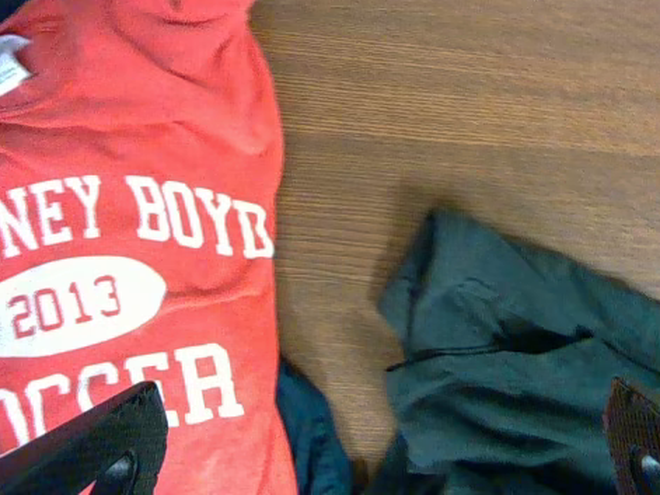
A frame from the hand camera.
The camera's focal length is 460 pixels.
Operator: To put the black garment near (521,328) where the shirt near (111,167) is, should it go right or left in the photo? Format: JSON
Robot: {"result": "left"}
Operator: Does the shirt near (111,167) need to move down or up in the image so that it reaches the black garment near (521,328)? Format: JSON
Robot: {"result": "down"}
